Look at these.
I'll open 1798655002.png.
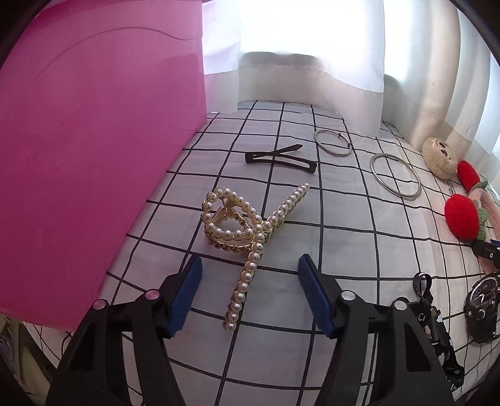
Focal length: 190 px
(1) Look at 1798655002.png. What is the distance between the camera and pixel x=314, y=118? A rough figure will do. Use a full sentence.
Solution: Pixel x=314, y=118 appears at a camera distance of 247 millimetres.
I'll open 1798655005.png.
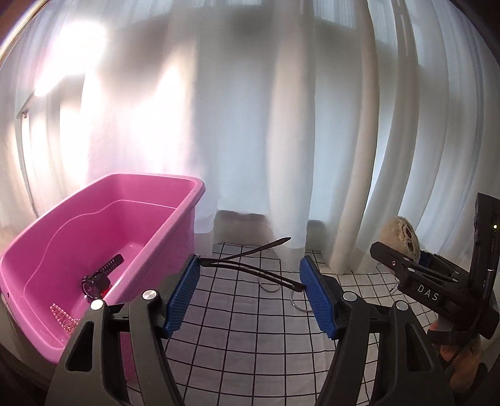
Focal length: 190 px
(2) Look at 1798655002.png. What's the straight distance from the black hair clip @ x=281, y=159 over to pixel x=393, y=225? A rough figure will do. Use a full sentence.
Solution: The Euclidean distance from the black hair clip @ x=281, y=159 to pixel x=393, y=225 measures 127 millimetres.
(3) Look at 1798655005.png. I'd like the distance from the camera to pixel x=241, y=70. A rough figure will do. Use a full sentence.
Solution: Pixel x=241, y=70 sits 320 millimetres from the camera.
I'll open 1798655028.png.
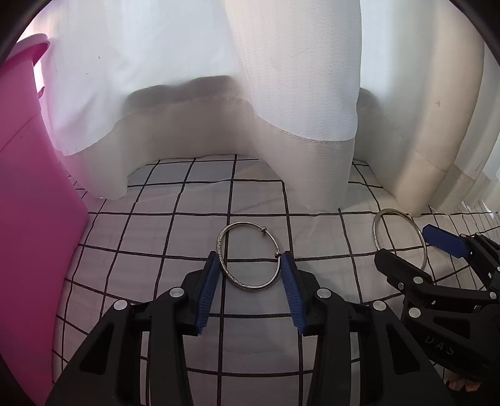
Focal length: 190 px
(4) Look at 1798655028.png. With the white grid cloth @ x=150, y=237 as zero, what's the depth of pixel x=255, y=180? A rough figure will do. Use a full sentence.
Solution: Pixel x=255, y=180 is more remote from the camera than the white grid cloth @ x=150, y=237 by 39 millimetres.
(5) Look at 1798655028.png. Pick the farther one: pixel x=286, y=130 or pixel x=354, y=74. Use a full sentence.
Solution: Of pixel x=286, y=130 and pixel x=354, y=74, the more remote from the camera is pixel x=286, y=130.
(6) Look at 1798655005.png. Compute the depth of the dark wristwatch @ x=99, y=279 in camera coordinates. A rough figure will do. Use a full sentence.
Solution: The camera sees the dark wristwatch @ x=99, y=279 at a depth of 255 millimetres.
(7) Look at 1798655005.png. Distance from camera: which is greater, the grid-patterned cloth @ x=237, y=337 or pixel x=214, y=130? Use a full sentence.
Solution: Between the grid-patterned cloth @ x=237, y=337 and pixel x=214, y=130, the object deeper in the scene is pixel x=214, y=130.
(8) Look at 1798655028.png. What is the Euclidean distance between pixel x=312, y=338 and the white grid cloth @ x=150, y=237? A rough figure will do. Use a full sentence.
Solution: Taking depth into account, pixel x=312, y=338 and the white grid cloth @ x=150, y=237 are 140 millimetres apart.
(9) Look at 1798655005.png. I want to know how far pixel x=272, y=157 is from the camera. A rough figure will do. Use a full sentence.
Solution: Along the camera's viewing axis, pixel x=272, y=157 is 353 millimetres out.
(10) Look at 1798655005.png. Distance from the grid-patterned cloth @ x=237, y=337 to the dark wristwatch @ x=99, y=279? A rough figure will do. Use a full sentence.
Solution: The distance from the dark wristwatch @ x=99, y=279 to the grid-patterned cloth @ x=237, y=337 is 270 millimetres.
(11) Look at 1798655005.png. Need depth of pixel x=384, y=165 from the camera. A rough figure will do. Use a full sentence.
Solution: The range from the camera to pixel x=384, y=165 is 313 millimetres.
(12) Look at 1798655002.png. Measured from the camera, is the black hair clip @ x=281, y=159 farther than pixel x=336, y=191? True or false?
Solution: true
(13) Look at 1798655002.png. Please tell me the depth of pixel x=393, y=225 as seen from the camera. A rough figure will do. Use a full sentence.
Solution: The camera sees pixel x=393, y=225 at a depth of 137 millimetres.
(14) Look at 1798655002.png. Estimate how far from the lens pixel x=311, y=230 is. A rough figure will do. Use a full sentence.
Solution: From the lens, pixel x=311, y=230 is about 140 millimetres away.
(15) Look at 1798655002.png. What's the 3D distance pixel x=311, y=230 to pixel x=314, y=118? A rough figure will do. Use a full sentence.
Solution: As the crow flies, pixel x=311, y=230 to pixel x=314, y=118 is 189 millimetres.
